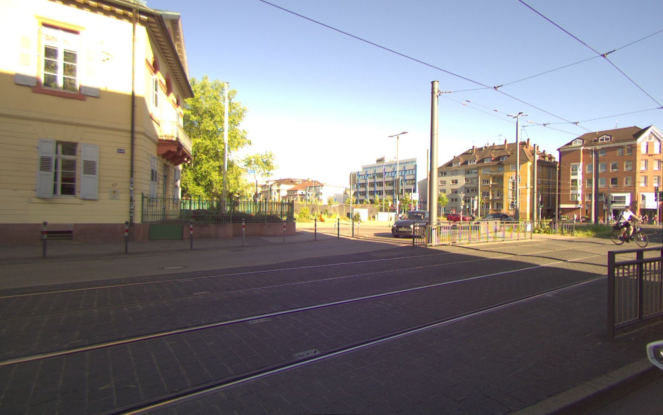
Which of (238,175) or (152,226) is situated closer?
(152,226)

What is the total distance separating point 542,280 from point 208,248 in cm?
1005

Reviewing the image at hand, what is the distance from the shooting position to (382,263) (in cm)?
871

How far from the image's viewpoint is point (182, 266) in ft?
26.8

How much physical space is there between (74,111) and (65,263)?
6.98 meters

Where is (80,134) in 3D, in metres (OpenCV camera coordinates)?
(-9.59, -2.75, 12.86)

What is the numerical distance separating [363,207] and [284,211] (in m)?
38.6

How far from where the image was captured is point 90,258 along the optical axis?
965 centimetres

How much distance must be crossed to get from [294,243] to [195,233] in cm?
470

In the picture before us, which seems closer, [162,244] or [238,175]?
[162,244]

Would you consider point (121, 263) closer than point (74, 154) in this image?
Yes

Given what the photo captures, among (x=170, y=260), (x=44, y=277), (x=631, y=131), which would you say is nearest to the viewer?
(x=44, y=277)

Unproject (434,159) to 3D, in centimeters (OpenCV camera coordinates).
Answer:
(407, -197, 1381)

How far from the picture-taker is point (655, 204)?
71079 millimetres

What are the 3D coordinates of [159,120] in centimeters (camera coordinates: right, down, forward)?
(-837, -414, 1633)

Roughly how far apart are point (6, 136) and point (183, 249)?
23.8 feet

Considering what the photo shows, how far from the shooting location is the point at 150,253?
35.0 feet

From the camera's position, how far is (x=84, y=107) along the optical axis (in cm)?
1293

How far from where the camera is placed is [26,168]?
12.1 metres

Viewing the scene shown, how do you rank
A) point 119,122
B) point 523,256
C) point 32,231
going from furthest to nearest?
point 119,122 → point 32,231 → point 523,256

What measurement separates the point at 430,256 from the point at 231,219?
10.3m

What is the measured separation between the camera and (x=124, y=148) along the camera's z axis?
13.6 meters

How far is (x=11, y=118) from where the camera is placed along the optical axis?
11.8 meters
